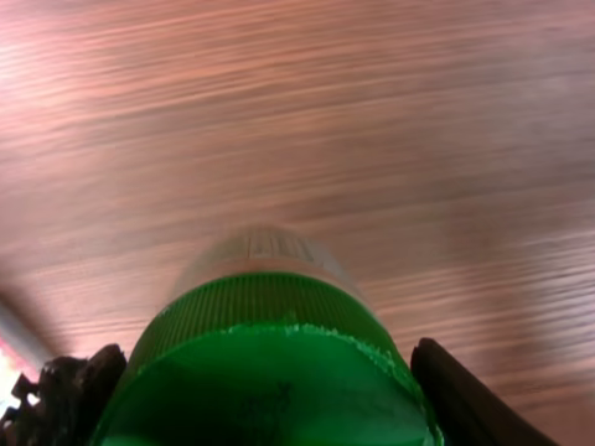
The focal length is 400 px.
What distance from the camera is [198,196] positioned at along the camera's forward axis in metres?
0.229

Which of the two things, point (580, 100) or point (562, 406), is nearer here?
point (580, 100)

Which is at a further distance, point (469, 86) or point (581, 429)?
point (581, 429)

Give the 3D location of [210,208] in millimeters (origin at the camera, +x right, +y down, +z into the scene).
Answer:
(-51, -8, 232)

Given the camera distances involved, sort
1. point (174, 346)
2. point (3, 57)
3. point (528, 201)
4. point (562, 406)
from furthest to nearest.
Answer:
point (562, 406)
point (528, 201)
point (3, 57)
point (174, 346)

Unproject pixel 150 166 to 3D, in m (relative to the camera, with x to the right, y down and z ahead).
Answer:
(-0.082, -0.031, 0.220)

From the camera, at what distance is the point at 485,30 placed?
0.216m

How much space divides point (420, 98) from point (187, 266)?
0.166 metres

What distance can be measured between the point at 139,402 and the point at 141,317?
20.4cm

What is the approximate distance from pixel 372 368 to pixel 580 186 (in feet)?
0.825

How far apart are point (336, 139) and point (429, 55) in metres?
0.065

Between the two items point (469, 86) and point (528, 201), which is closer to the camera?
point (469, 86)

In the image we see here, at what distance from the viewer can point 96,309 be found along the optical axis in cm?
24.6

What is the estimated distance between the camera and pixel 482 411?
62mm

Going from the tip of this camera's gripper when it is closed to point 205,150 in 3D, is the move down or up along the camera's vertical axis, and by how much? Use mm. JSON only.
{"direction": "up", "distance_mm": 74}

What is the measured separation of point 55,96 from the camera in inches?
7.97

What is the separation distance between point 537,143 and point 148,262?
24.1 cm

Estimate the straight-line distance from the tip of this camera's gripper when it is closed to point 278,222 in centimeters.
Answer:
14.9

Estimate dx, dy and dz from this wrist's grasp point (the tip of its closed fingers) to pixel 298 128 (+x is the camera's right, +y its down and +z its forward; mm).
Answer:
(6, -86, 127)

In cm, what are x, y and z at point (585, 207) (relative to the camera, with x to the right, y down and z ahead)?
(18.0, -1.0, 26.0)

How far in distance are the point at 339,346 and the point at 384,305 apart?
211mm

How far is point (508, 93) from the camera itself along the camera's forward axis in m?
0.230

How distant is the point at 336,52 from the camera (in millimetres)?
212

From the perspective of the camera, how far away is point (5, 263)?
0.229 m

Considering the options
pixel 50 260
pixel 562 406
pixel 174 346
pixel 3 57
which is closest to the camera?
pixel 174 346

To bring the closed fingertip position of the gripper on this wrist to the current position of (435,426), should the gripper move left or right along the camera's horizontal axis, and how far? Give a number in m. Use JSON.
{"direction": "right", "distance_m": 0.028}

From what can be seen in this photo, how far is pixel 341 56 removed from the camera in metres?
0.212
